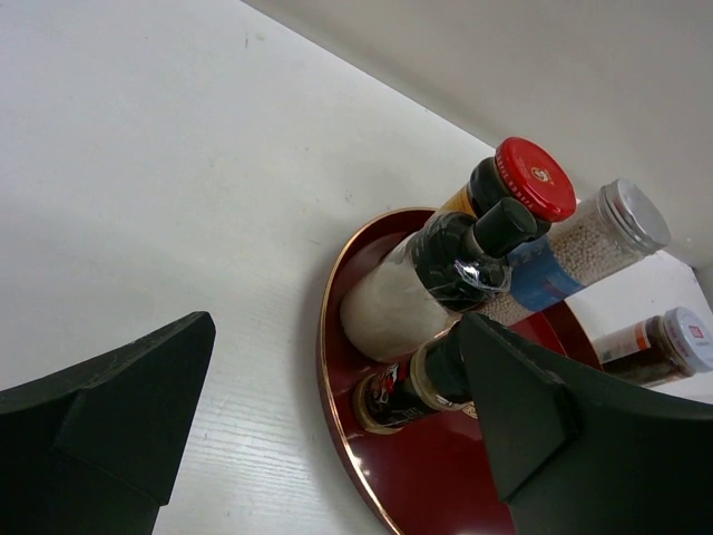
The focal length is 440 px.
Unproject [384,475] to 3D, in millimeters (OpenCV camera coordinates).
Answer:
(23, 127, 272)

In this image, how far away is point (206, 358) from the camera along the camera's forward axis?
14.4cm

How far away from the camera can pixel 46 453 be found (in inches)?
2.71

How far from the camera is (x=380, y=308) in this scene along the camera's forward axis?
0.904 ft

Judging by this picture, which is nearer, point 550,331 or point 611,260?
point 611,260

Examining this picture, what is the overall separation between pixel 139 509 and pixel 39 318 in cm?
17.2

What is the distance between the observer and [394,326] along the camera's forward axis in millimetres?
273

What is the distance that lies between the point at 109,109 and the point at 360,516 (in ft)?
1.054

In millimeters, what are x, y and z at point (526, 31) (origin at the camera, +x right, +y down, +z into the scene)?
(204, -277, 492)

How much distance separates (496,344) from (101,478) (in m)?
0.095

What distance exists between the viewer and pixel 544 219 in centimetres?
27.3

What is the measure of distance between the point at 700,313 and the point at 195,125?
76.4 cm

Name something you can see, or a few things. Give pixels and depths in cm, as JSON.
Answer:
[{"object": "small dark bottle", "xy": [418, 390], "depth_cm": 23.2}]

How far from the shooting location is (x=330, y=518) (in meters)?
0.249

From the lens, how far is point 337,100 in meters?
0.453

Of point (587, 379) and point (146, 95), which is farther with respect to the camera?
point (146, 95)

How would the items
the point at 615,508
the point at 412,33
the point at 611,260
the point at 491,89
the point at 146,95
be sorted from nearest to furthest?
the point at 615,508
the point at 611,260
the point at 146,95
the point at 412,33
the point at 491,89

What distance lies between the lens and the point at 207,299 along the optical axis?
0.907 ft
